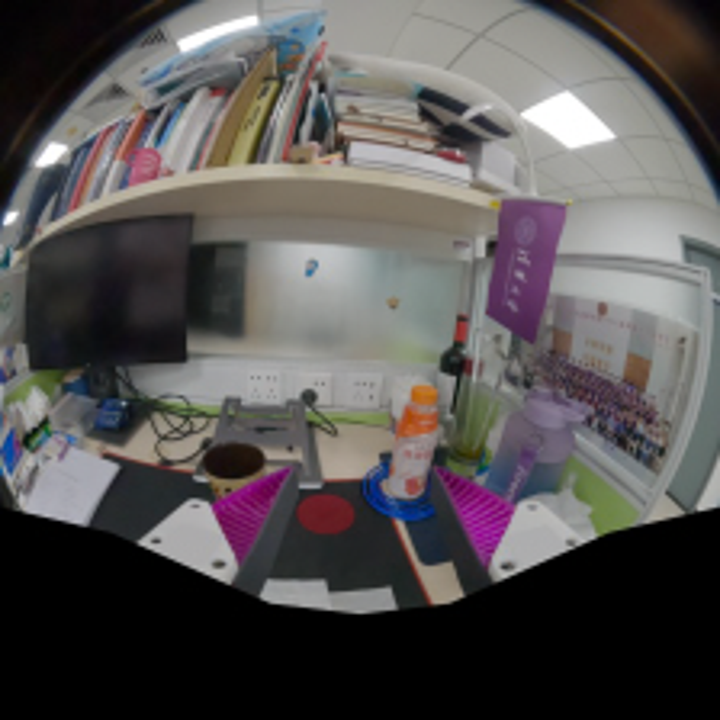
The orange-capped bottle at (413, 451) — depth? Answer: about 37 centimetres
Tell me the distance from the camera to the point at (470, 377). Answer: about 52 centimetres
In three-dimensional space, how far apart are the point at (531, 445) and the orange-capped bottle at (413, 451)? Answer: about 16 centimetres
What's the z-distance of the point at (474, 316) from the camera? Answer: about 63 centimetres
